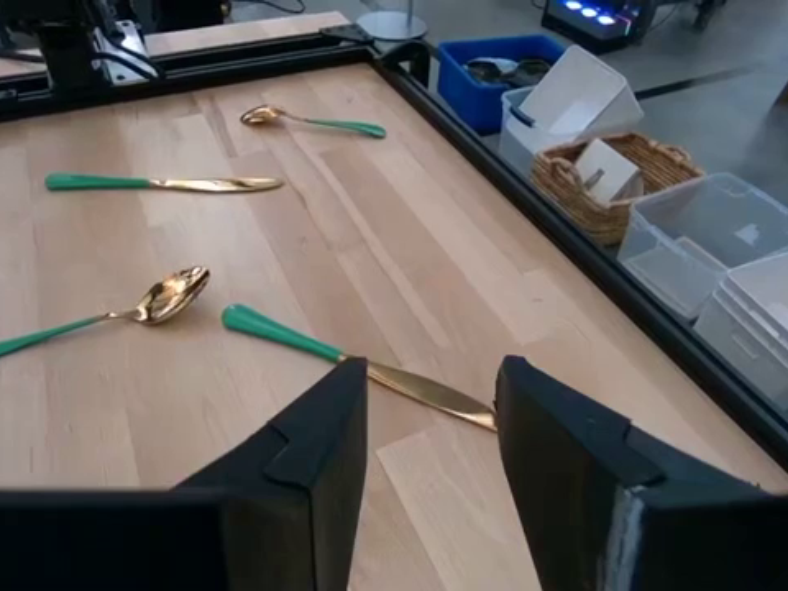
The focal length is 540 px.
Work out how far left or right the teal handle at (242,319) is from the claw. (Unit: cm) Roughly is fine. Answer in JSON. Positive means right.
Answer: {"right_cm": -12}
What's the range from the camera to the teal handle at (242,319) (cm)? Roughly is fine. Answer in JSON.
Answer: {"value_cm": 41}
